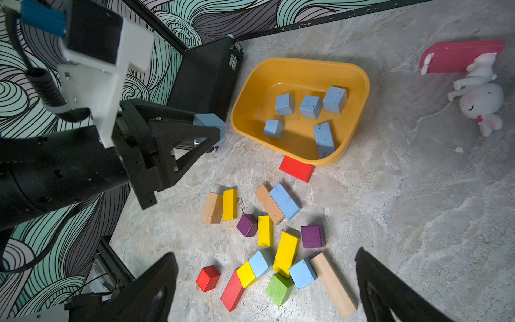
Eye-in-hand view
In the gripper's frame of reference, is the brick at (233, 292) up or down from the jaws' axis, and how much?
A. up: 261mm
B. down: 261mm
B
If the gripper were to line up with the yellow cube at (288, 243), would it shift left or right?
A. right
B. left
A
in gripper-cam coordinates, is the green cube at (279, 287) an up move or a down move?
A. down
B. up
A
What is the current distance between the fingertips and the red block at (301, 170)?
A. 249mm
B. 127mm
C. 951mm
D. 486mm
A
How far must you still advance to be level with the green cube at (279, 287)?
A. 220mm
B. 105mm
B
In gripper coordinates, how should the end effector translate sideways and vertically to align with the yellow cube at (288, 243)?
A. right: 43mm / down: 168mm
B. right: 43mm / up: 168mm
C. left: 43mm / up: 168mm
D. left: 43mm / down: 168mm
A
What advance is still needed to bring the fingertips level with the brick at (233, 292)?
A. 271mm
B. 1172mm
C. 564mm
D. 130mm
D
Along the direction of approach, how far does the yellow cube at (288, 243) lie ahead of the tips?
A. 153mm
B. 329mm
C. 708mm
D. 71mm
A
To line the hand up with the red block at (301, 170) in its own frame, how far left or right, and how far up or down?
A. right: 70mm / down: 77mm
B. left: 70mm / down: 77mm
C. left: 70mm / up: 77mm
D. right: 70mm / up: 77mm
A
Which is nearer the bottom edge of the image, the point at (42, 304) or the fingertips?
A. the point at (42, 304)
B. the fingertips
A
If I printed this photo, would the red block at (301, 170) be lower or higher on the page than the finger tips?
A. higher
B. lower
A
